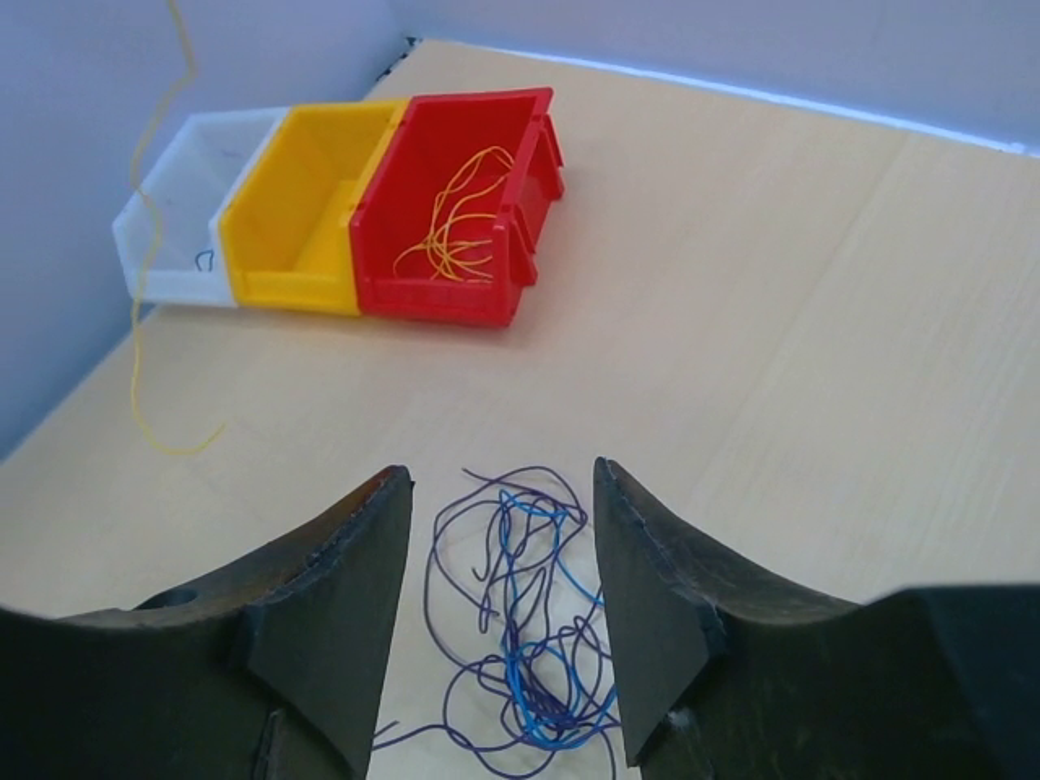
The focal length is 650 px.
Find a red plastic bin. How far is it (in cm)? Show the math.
Position in the image: (446, 129)
Endpoints: (358, 207), (548, 207)
Apparent size = 548 - 358 = 190 px
Real size ~ 14.6 cm
Distance = focal length * real size / apparent size = 650 * 14.6 / 190 = 49.9 cm
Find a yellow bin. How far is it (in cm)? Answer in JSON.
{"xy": [286, 220], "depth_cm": 55.1}
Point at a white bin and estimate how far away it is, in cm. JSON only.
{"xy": [203, 166], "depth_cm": 59.9}
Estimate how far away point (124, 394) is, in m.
0.544
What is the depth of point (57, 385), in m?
0.596
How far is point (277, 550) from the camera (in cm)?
9.3
